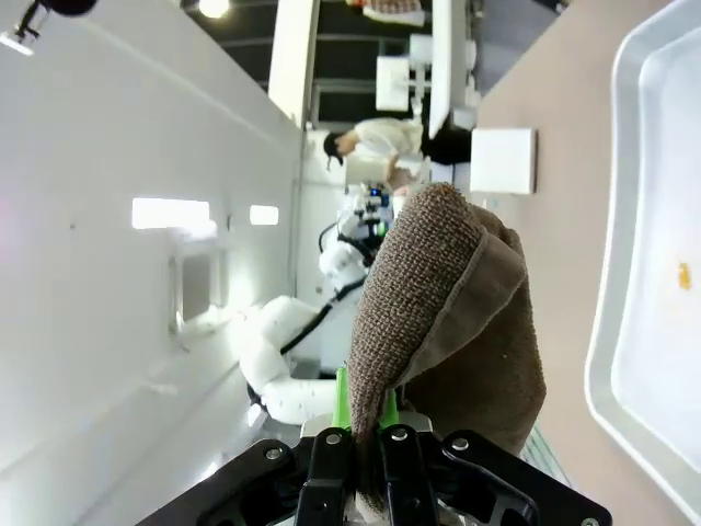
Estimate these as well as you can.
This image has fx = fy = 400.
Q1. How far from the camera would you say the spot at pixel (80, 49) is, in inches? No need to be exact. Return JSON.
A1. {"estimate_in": 60}

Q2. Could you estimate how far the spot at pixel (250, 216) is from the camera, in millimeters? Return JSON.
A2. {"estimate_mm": 4172}

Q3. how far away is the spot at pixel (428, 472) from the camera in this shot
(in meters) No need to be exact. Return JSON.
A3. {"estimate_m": 0.09}

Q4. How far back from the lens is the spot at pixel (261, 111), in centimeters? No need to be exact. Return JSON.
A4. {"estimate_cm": 417}

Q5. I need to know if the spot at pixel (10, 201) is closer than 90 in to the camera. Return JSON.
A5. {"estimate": true}

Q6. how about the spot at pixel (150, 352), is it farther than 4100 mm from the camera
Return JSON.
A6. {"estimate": false}

